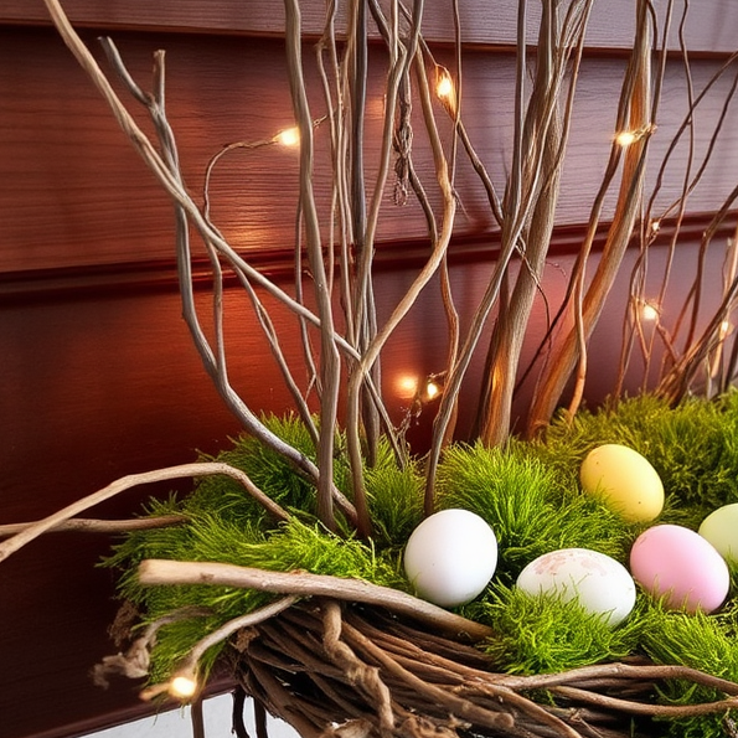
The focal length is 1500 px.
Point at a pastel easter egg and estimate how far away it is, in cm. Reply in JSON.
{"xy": [582, 582], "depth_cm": 68.8}
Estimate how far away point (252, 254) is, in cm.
82.2
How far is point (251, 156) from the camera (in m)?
0.803
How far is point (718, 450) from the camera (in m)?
0.847
